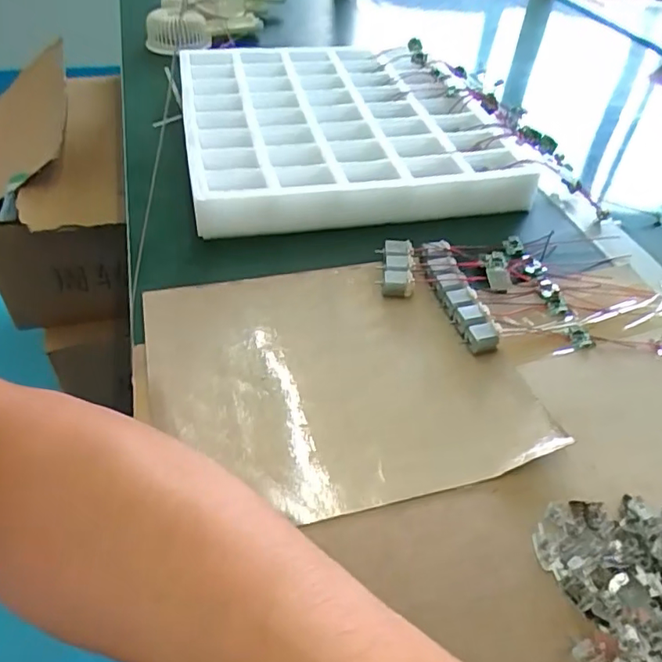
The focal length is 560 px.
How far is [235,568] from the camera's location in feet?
0.694

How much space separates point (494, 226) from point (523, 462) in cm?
27.1

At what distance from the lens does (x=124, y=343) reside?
115.8 centimetres

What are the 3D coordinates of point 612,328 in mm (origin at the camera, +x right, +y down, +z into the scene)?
(211, -2, 420)

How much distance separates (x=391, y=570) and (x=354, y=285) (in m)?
0.221

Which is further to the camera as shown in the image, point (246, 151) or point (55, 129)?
point (55, 129)

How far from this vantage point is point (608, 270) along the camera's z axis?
1.542 ft

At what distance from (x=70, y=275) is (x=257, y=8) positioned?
1.862 feet

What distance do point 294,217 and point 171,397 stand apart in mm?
192

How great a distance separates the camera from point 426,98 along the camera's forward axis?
0.615 metres

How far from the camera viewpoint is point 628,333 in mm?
417

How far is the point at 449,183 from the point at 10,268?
2.863ft

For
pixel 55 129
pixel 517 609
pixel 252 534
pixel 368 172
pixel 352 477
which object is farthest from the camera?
pixel 55 129

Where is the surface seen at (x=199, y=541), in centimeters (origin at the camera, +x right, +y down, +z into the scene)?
(-5.2, 8.3, 22.1)

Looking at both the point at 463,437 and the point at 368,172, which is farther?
the point at 368,172

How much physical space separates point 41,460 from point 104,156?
1.154 meters

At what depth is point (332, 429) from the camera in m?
0.352

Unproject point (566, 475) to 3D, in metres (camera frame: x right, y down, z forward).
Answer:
(0.137, 0.084, 0.326)

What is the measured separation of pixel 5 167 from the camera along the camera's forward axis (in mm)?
1362

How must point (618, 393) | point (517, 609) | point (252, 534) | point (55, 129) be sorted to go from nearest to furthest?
point (252, 534)
point (517, 609)
point (618, 393)
point (55, 129)

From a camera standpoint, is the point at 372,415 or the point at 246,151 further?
the point at 246,151

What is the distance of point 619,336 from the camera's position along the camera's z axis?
1.361 ft

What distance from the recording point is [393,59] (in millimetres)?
676
